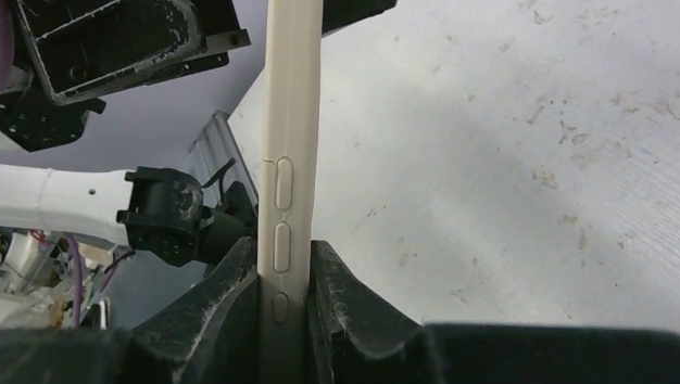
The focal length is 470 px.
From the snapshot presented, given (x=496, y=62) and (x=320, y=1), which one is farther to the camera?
(x=496, y=62)

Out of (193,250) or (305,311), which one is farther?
(193,250)

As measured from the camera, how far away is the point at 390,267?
0.397 metres

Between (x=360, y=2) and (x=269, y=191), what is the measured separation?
12.9 cm

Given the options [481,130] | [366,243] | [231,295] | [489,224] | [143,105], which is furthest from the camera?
[143,105]

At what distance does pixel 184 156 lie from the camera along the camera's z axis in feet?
2.594

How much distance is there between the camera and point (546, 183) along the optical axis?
32.9cm

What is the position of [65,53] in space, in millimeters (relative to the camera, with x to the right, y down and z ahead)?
(-104, -52, 167)

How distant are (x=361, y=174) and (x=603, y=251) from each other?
225 mm

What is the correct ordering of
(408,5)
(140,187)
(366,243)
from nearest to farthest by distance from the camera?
(366,243)
(140,187)
(408,5)

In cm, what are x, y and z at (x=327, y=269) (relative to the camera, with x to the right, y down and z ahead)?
(-0.3, 1.8, 11.0)

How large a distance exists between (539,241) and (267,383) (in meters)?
0.258

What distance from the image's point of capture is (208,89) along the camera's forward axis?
29.11 inches

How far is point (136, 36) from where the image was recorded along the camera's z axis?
0.148m

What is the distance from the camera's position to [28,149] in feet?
1.059

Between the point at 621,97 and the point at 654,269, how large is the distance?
112 millimetres

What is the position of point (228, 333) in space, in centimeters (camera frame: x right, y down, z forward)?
(-1.8, 2.3, 7.4)

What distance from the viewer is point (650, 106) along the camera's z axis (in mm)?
301

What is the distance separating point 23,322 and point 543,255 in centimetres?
306.1

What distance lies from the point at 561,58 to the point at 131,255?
0.718m

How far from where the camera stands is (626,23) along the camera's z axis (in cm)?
33.1

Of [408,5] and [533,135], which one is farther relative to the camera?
[408,5]

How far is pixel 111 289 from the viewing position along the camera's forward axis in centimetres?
82.4
